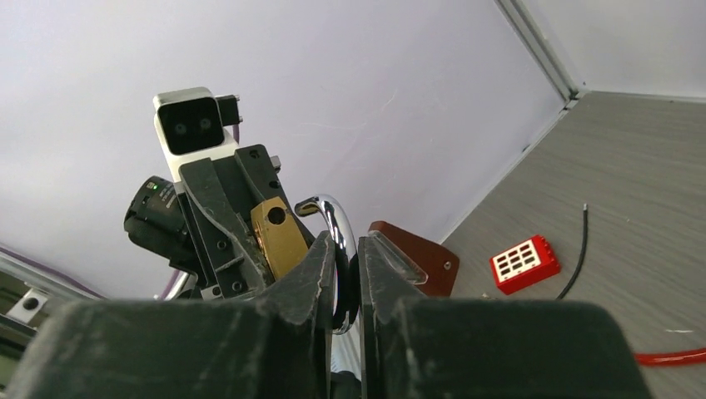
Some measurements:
(1) Say how far point (x=41, y=157) is from point (x=377, y=51). Report lengths in centimetres.
Solution: They're about 65.5 centimeters apart.
(2) Estimate depth: point (x=320, y=181). Report lengths in centimetres.
Solution: 78.6 centimeters, roughly.
(3) Which of these two is further from the camera: point (x=653, y=279), point (x=41, y=157)?
Solution: Looks like point (x=41, y=157).
(4) How far away from the viewer does point (x=17, y=192) sit, in centimetres?
Solution: About 65.3 centimeters.
(5) Which would the camera see as farther away: point (x=395, y=192) or point (x=377, y=51)?
Solution: Point (x=395, y=192) is the more distant one.
(6) Point (x=459, y=245) is how far from the camera, in centimetres?
Solution: Its depth is about 77.9 centimeters.
